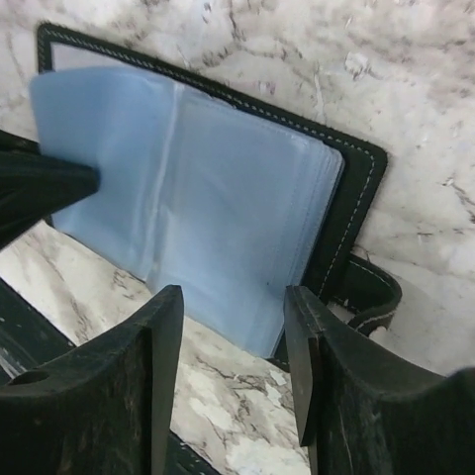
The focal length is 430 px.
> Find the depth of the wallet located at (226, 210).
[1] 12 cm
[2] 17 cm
2
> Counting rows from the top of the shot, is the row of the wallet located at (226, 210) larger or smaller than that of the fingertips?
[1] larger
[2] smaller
2
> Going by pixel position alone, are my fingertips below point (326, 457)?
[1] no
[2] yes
1
